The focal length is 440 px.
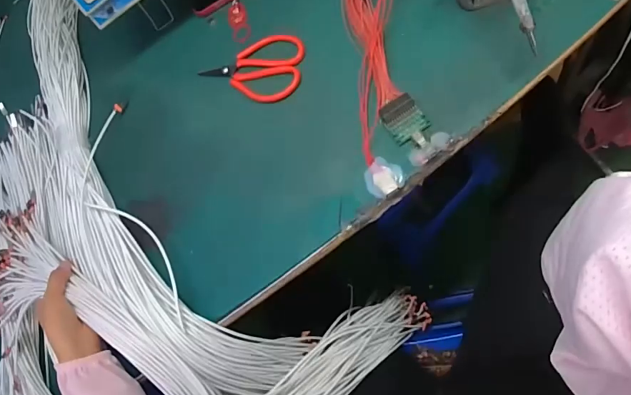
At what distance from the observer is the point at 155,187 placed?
480mm

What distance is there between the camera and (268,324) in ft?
2.03

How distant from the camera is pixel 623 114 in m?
0.92

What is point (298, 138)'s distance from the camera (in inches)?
16.97

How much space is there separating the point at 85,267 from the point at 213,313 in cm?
15.6

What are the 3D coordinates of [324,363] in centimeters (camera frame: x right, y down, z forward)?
(0.3, 19.8, 49.8)

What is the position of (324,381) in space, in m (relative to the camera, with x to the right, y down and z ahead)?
(0.002, 0.218, 0.490)

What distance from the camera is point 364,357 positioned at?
530mm

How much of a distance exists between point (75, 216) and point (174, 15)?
288 mm

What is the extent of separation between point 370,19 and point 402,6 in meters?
0.04

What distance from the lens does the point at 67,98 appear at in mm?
524

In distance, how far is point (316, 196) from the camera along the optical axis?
0.41 meters

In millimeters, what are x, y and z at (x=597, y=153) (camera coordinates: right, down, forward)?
(773, -93, 1034)

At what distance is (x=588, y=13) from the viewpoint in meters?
0.36

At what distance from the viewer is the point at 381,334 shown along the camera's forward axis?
1.861 ft
